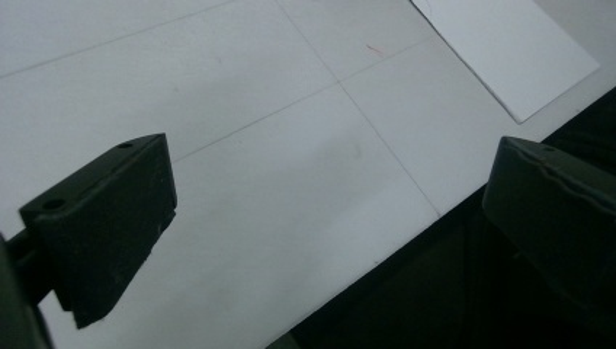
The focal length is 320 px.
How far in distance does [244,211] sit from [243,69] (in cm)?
9.4

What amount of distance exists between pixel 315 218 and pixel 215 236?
5.4cm

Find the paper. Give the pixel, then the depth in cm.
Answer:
(509, 50), 24.6 cm

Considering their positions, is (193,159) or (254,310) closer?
(254,310)

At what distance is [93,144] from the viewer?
0.169 metres

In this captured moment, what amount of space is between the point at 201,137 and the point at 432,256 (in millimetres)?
148

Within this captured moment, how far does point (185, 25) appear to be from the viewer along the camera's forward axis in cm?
20.8

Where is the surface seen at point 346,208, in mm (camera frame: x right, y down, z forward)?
(22, 19, 178)

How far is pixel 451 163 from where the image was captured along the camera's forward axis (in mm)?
201

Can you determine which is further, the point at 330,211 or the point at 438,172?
the point at 438,172

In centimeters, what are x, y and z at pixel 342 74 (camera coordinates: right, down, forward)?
(2.3, -6.7, 21.2)

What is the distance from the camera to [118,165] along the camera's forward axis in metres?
0.068

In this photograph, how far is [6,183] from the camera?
6.10 inches

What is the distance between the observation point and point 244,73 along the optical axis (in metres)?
0.201

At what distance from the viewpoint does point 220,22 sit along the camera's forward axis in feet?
0.699

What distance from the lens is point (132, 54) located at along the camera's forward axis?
0.636 ft

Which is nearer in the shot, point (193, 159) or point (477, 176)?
point (193, 159)

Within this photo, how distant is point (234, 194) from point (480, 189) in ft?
0.500
